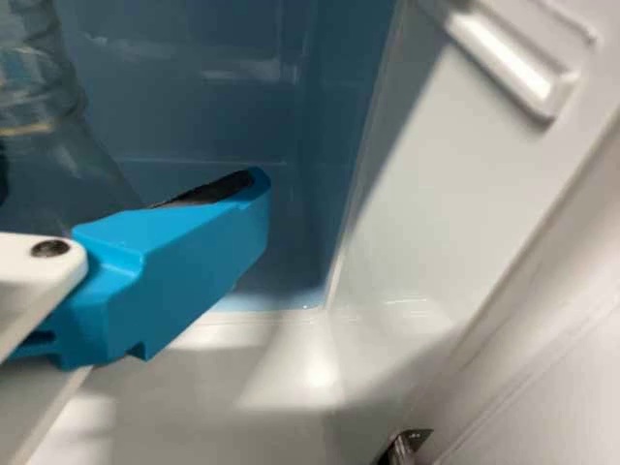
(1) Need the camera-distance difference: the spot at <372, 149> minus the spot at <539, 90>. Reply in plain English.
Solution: By about 8.1 centimeters.
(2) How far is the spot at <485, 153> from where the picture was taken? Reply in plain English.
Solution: I'd say 9.3 centimeters.
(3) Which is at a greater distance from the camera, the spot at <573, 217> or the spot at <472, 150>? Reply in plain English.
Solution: The spot at <472, 150> is farther.
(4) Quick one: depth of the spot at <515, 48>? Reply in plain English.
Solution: The depth is 8.4 centimeters.
